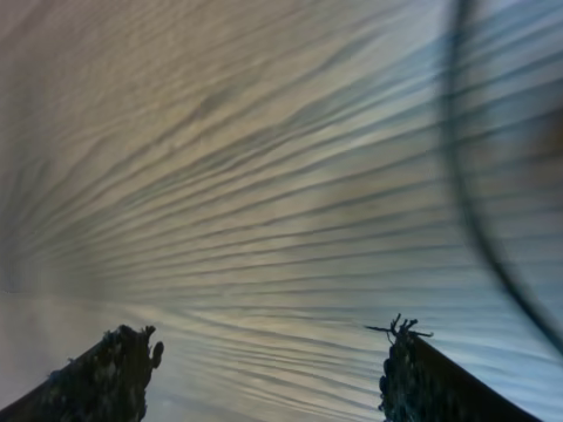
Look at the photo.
Using depth, how far is point (17, 295) from point (256, 215)?
Close to 35.4 cm.
I want to know how far point (526, 345) is from point (116, 257).
Close to 24.6 cm.
Straight-line distance, point (432, 101) to point (343, 246)?
I get 7.0 cm.
How far away from the viewer does point (116, 257) sit?
Point (116, 257) sits about 27.1 cm away.
Find out if point (256, 215) is farther than 8 cm from the camera
Reply YES or NO.
YES
From the camera's point of view, which is nearer: point (526, 345) or point (235, 155)?
Point (526, 345) is nearer.
